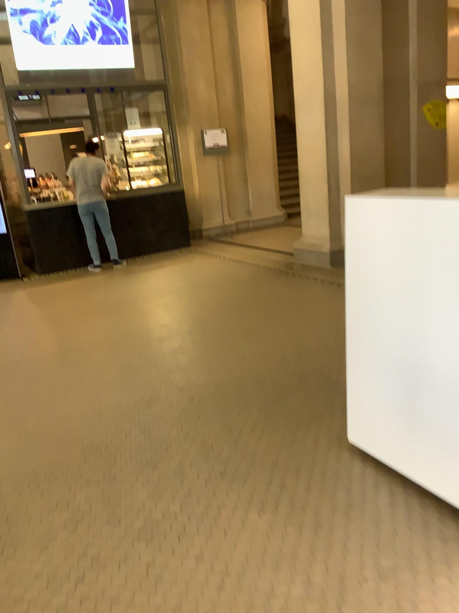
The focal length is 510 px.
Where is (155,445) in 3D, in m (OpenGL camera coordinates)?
(-0.38, -0.71, -2.59)

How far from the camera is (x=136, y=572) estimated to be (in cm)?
180

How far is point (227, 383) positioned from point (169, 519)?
1249mm

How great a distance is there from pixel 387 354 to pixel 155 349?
2.29 metres

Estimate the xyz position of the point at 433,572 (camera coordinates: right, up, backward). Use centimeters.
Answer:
(67, -88, -168)

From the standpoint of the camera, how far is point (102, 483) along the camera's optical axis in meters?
2.33

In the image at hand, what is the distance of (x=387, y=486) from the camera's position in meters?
2.10

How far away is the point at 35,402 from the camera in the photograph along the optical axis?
3232 mm

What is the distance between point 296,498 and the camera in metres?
2.10

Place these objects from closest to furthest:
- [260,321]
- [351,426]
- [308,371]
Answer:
1. [351,426]
2. [308,371]
3. [260,321]

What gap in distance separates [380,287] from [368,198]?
1.07 feet

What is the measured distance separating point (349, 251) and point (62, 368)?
2.53m

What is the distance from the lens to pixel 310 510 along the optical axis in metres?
2.02

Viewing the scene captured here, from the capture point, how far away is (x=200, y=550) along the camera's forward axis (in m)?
1.87

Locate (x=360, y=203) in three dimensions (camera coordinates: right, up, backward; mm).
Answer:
(477, 369, -1863)

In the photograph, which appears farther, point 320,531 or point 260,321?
point 260,321

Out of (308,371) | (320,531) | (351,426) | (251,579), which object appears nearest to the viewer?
(251,579)

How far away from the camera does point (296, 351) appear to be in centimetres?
361

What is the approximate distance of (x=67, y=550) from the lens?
6.38 ft

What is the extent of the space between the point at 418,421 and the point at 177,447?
3.92ft

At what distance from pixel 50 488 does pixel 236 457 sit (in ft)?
2.85

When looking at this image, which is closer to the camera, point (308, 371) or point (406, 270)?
point (406, 270)
